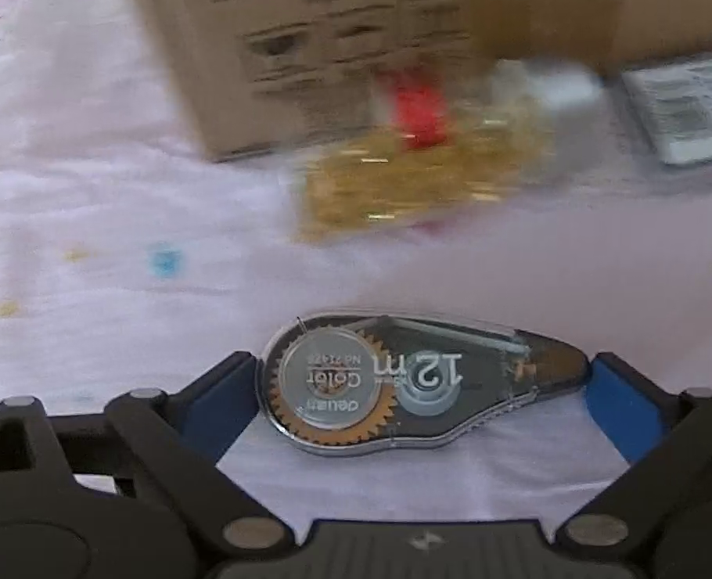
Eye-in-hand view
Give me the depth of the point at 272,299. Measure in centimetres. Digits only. 18
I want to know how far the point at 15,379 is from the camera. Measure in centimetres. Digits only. 17
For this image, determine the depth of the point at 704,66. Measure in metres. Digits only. 0.18
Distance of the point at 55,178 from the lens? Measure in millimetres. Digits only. 207
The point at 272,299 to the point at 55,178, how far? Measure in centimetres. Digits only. 11
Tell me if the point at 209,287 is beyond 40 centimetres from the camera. No.
